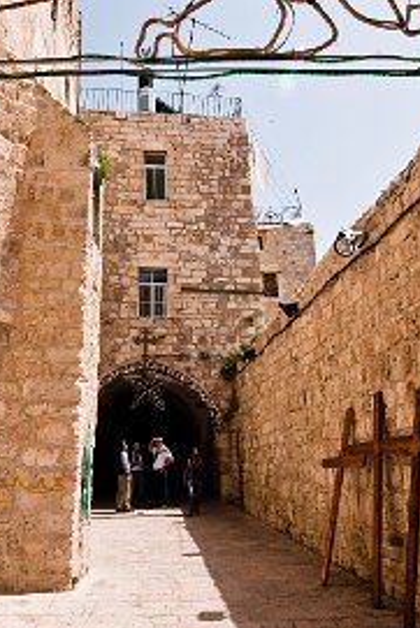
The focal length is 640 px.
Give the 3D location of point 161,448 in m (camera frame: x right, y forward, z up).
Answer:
(-1.22, 15.41, -3.28)

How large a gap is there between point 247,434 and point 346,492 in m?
7.46

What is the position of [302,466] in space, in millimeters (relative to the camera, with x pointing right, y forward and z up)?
(1400, 9897, -2361)

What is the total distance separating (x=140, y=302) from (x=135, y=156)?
180 inches

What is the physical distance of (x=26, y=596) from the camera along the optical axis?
20.8 feet

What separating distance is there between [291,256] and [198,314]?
26.3ft

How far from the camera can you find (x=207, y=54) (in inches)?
119

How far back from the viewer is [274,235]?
25.2 m

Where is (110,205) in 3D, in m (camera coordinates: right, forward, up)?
(-2.98, 18.62, 3.20)

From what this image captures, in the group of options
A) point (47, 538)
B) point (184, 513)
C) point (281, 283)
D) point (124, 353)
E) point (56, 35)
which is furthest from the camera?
point (281, 283)

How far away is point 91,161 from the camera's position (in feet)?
25.2

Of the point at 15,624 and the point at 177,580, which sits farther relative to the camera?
the point at 177,580

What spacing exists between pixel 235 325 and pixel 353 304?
10.8 m

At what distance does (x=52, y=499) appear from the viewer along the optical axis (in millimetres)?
6716

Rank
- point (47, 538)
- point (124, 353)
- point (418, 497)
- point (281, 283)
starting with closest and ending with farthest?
point (418, 497) → point (47, 538) → point (124, 353) → point (281, 283)

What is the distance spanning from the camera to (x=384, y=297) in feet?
21.8

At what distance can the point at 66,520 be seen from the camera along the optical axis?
6.70 m

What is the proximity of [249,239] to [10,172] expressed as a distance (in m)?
12.4

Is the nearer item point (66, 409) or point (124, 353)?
point (66, 409)

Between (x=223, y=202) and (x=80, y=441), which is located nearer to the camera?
(x=80, y=441)

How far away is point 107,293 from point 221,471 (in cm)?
584

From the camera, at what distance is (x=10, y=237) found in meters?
7.27

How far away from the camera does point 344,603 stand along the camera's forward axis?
19.8ft
